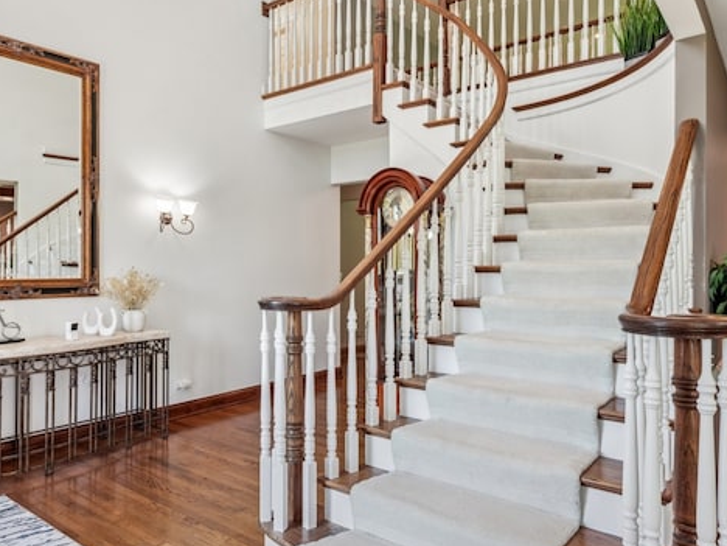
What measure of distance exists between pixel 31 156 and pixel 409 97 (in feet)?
9.40

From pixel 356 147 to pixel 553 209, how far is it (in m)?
2.91

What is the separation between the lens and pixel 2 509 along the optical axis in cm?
278

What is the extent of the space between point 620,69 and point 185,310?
13.4 ft

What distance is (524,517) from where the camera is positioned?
78.1 inches

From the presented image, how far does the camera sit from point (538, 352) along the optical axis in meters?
2.58

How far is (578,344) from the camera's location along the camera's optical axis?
2.59m

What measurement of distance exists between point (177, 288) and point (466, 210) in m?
2.65

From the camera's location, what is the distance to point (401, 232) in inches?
105

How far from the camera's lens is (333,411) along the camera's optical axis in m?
2.41

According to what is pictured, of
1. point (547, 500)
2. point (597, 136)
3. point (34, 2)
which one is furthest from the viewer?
point (597, 136)

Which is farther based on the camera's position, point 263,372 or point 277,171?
point 277,171

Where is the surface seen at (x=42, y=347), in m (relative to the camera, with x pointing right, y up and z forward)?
(-2.01, -0.47, 3.33)

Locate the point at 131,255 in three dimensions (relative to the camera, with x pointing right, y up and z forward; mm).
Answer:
(-1859, 137, 4268)

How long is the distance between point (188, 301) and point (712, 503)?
4090mm

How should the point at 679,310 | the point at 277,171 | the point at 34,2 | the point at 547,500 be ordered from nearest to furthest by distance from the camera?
the point at 547,500, the point at 679,310, the point at 34,2, the point at 277,171

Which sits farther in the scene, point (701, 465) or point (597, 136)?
point (597, 136)

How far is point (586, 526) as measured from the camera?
198cm

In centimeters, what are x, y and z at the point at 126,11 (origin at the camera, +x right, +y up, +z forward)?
(-186, 205, 420)

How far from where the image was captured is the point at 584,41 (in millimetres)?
4567

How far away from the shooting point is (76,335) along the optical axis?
372 cm

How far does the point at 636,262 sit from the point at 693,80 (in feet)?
3.35
